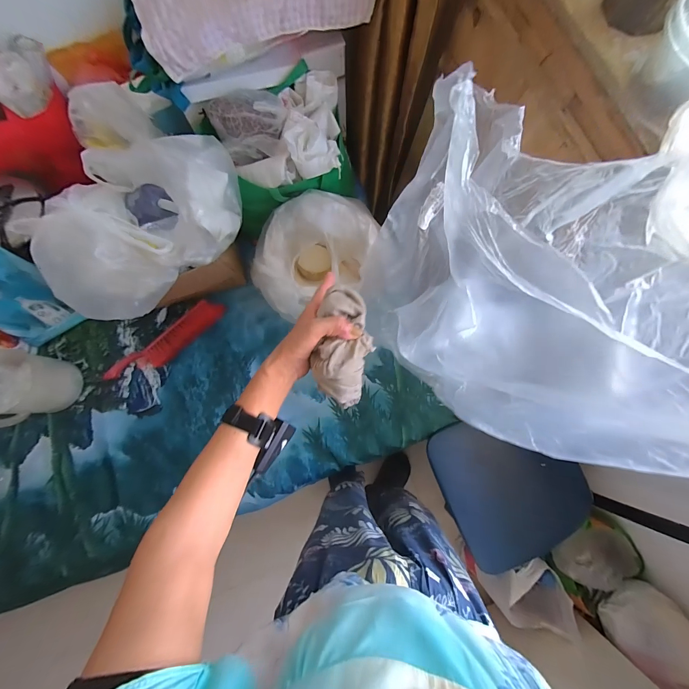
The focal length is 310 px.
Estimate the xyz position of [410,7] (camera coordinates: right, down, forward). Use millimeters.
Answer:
(148, -759, 703)

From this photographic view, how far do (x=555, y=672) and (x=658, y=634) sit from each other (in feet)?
0.872

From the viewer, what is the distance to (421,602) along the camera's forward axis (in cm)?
29.6

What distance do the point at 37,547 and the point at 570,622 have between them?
57.85 inches

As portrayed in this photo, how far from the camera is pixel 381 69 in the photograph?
2.799 ft

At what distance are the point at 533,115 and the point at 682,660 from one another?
1224 millimetres

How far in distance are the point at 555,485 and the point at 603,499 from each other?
11.1cm

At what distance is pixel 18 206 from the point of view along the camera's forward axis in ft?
2.775

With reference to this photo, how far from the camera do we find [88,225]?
0.599m

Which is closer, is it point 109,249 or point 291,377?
point 291,377

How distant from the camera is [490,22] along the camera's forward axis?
24.37 inches

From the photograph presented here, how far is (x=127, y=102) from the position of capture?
741mm

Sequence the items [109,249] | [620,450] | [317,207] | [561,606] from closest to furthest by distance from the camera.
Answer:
[620,450], [109,249], [317,207], [561,606]

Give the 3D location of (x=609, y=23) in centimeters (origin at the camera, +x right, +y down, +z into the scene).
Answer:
(42.3, -51.3, 49.8)

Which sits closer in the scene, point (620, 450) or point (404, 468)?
point (620, 450)

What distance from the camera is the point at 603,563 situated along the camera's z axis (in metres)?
0.865

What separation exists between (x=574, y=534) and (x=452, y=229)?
1021 mm

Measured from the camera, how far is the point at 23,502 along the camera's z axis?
0.896 meters

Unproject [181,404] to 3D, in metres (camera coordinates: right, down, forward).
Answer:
(-0.483, 0.178, 0.925)

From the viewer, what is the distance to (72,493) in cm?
92.1

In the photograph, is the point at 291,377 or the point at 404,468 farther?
the point at 404,468

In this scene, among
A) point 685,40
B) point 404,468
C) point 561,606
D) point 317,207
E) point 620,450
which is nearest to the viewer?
point 620,450

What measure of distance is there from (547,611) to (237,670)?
1098mm
